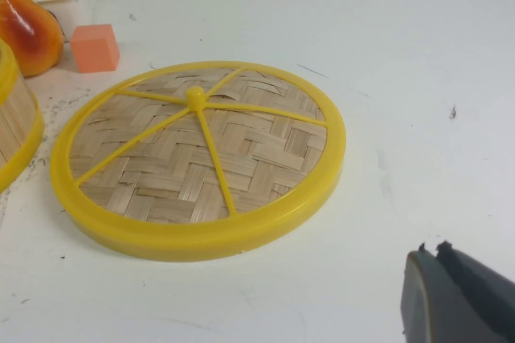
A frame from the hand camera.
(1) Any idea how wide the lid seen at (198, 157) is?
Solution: ~214 mm.
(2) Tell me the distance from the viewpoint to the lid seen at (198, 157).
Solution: ~300 mm.
